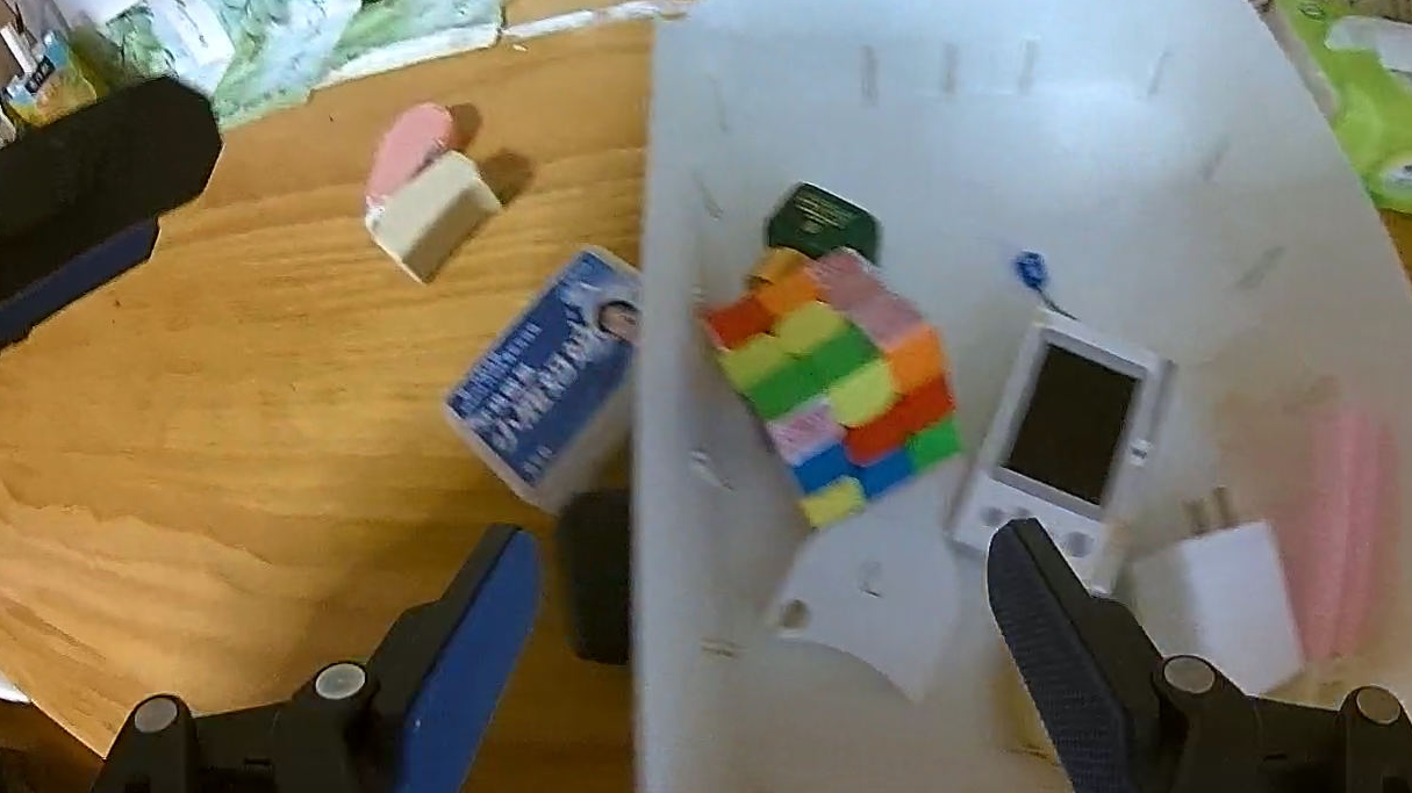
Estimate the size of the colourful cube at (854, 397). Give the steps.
Real size ~ 9.1 cm
Edges: (772, 251), (903, 483)
Size in pixels = sqrt((903 - 772)**2 + (483 - 251)**2) = 266 px
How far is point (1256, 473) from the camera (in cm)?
22.0
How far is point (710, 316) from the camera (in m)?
0.223
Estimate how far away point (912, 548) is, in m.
0.213
